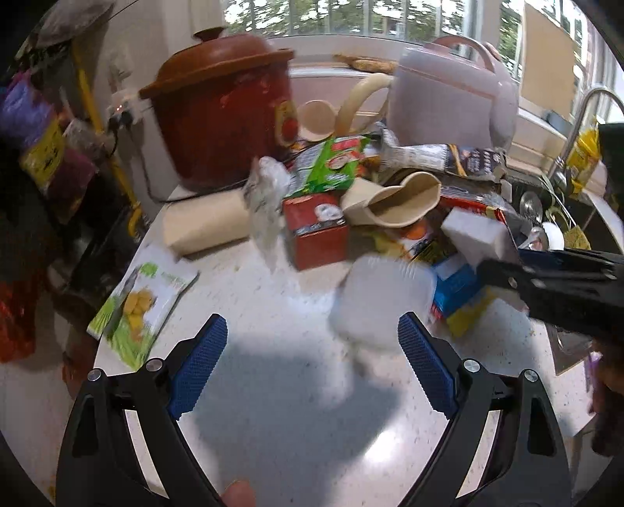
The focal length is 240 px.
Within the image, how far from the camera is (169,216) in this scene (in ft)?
0.695

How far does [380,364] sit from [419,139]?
0.281 m

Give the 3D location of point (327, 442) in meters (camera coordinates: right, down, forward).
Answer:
(0.010, 0.140, 0.139)

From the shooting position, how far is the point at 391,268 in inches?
7.31

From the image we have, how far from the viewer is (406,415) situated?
14.7 centimetres

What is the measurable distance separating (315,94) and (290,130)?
0.584ft

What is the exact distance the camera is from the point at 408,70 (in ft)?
0.766

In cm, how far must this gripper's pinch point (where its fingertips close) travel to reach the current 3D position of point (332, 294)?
9.1

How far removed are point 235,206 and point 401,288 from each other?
0.172 metres

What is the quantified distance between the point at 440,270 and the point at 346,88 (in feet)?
1.261

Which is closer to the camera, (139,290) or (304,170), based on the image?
(139,290)

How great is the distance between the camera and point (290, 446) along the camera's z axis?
5.41 inches

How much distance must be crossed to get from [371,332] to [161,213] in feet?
1.084

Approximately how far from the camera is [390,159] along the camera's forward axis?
0.758 ft

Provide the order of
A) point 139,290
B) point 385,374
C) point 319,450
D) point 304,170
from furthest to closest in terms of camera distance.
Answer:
point 304,170
point 139,290
point 385,374
point 319,450

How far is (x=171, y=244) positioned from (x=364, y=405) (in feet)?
0.729

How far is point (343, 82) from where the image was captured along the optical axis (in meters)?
0.370

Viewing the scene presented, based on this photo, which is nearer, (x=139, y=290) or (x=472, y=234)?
(x=472, y=234)

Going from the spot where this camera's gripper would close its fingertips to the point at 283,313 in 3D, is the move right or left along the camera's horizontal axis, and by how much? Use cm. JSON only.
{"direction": "left", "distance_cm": 2.7}

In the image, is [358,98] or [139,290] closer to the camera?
[139,290]

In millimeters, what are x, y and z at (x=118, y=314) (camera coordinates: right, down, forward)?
(-210, 65, 188)

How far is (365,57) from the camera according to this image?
0.370 metres

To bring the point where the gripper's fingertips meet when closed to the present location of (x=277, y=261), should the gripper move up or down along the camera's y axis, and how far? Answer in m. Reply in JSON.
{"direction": "up", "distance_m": 0.027}

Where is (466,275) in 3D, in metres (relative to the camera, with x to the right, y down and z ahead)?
(0.132, 0.019, 0.178)

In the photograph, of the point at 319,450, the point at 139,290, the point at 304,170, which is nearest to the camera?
the point at 319,450

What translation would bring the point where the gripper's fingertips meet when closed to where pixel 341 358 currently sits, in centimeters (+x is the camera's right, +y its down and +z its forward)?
(2.3, 5.0, 5.2)

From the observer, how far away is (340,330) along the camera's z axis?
0.195m
